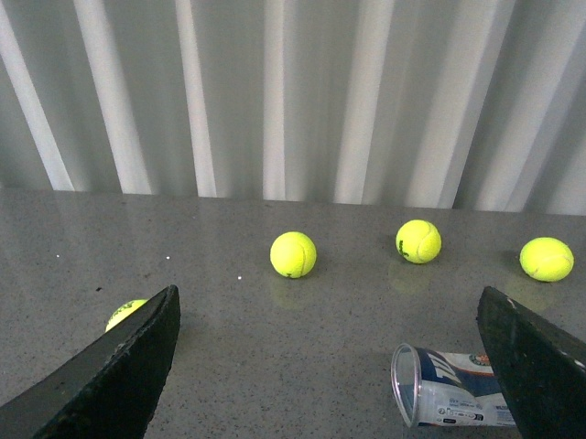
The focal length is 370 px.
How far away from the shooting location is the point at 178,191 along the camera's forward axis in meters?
0.776

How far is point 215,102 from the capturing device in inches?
25.45

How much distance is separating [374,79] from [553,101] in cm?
31.3

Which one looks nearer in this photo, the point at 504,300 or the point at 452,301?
the point at 504,300

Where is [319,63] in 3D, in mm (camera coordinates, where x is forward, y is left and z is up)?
(624, -45, 277)

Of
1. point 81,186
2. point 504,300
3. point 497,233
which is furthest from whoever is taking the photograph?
point 81,186

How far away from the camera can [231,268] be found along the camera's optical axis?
1.820 ft

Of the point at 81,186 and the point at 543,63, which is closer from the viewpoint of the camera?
the point at 543,63

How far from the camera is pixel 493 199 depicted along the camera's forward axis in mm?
747

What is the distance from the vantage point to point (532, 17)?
58.0 cm

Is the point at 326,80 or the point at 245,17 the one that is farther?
the point at 326,80

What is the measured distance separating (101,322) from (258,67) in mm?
463

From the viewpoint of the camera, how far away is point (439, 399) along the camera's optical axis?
1.038 ft

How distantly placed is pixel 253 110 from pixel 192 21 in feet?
0.557

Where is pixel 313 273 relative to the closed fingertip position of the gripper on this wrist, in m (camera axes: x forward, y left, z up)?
(0.454, -0.023, -0.052)

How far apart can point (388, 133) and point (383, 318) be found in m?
0.363

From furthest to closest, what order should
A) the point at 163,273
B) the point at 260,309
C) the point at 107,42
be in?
the point at 107,42
the point at 163,273
the point at 260,309

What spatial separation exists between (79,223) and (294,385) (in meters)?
0.492

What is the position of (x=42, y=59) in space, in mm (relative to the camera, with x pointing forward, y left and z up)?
(626, 432, 286)

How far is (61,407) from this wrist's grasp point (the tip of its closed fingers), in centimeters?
6.4

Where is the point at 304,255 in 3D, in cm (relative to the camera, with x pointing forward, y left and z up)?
(51.7, -1.7, -4.3)

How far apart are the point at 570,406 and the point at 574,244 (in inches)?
29.75

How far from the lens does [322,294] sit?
0.514m

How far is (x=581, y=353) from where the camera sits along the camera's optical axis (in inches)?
2.87

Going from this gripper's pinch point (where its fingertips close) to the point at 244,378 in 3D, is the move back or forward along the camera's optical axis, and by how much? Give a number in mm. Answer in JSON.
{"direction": "forward", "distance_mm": 292}

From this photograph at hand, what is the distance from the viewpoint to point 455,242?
649 millimetres

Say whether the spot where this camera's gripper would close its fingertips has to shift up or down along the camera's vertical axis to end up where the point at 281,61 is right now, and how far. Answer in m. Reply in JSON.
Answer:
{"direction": "up", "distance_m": 0.292}
